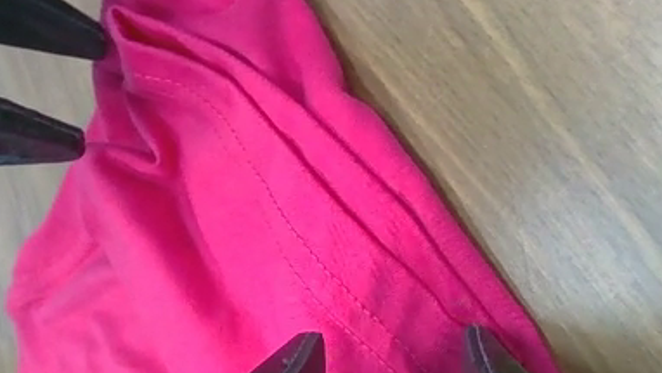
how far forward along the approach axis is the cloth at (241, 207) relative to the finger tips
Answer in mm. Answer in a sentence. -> The remaining forward travel before the fingers are even with the cloth at (241, 207) is 55 millimeters.
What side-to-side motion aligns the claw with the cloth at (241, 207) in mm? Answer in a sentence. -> Centering the tool tip on the cloth at (241, 207) calls for a sideways translation of 44 millimeters to the left.
